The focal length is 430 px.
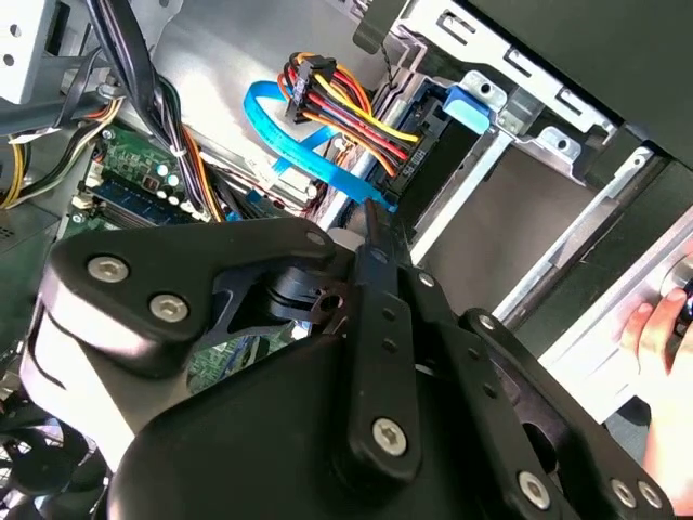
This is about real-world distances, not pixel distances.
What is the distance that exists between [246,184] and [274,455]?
0.231 metres

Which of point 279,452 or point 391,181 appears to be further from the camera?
point 391,181

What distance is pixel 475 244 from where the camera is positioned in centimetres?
27.1

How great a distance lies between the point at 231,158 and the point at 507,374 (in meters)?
0.261

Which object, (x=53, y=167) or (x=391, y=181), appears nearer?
(x=391, y=181)

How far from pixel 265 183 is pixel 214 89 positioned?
9.2cm

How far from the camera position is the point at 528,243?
0.217 metres

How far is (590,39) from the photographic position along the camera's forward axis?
127mm

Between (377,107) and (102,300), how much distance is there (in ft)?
0.621

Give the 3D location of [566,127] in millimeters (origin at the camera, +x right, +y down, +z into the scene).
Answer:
(79, -46, 152)

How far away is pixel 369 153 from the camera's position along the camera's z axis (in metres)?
0.167

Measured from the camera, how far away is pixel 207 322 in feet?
0.249

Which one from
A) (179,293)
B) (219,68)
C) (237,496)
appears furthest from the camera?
(219,68)

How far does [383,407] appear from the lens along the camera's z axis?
71mm

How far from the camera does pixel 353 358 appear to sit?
0.264 feet

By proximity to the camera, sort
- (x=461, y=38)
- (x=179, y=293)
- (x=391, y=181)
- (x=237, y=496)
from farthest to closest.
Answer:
(x=391, y=181) → (x=461, y=38) → (x=179, y=293) → (x=237, y=496)

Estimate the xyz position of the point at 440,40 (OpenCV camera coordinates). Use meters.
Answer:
(0.029, -0.067, 0.132)

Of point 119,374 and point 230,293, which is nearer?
point 119,374

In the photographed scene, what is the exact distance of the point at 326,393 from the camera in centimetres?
7.8

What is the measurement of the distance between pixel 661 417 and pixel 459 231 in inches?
10.63

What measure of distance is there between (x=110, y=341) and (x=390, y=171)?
11.6 centimetres

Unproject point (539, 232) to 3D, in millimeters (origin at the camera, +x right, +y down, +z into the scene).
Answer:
(96, -12, 211)

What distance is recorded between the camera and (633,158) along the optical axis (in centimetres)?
14.7
